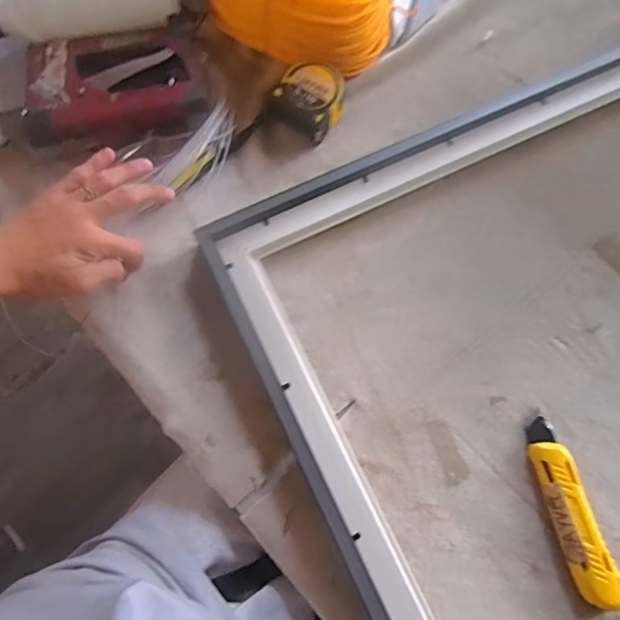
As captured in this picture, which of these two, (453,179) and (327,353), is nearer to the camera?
(327,353)

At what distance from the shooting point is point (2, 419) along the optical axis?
3.657 ft

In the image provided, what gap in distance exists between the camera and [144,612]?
1.038ft

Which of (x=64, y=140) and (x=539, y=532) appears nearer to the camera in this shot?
(x=539, y=532)

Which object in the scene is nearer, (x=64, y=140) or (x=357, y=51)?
(x=64, y=140)

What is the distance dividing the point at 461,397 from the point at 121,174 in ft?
1.162

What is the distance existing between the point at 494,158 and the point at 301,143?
0.651 ft

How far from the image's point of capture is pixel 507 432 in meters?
0.403

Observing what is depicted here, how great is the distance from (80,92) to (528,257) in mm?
456

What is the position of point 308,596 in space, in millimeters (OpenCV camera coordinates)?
(-2, 232, 372)

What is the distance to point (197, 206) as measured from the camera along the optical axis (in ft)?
1.488

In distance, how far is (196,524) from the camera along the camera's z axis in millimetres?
397

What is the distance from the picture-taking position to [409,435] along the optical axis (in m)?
0.402

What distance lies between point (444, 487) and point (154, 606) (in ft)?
0.787

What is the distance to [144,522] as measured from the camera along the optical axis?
1.349 feet

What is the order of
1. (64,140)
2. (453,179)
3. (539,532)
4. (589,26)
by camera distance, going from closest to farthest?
(539,532) → (64,140) → (453,179) → (589,26)

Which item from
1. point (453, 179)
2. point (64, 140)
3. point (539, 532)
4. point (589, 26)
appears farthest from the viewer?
point (589, 26)

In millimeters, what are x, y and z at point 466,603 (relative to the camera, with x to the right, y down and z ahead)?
(125, 234, 367)

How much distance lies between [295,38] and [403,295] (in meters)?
0.277

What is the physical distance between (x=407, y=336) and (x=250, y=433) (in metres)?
0.168

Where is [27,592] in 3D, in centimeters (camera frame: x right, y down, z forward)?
(-21.8, 21.9, 35.6)

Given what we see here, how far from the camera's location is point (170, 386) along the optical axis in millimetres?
407

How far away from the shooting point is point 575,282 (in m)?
0.443
